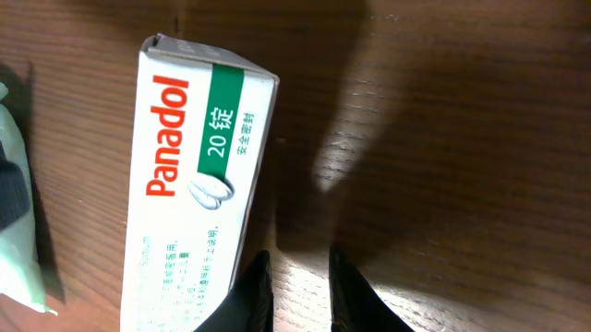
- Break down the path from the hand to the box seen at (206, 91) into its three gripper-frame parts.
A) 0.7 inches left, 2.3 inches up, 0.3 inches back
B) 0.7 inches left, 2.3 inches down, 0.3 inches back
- A)
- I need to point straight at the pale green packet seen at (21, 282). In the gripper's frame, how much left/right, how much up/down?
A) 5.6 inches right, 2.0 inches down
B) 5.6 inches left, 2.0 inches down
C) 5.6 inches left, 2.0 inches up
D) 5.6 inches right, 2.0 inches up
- B)
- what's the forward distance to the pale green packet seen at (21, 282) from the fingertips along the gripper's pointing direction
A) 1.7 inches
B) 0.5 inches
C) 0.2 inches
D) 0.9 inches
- A)
